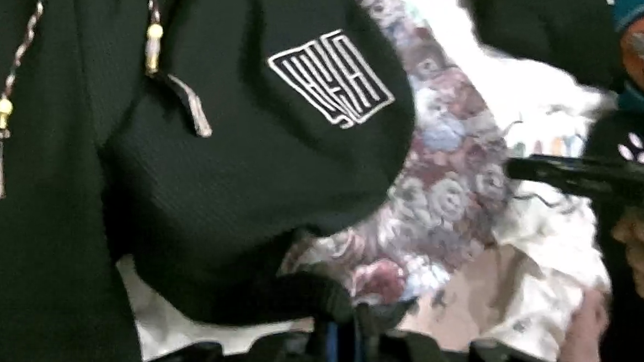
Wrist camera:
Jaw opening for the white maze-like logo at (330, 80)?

75 mm.

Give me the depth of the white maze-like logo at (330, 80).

287 mm.

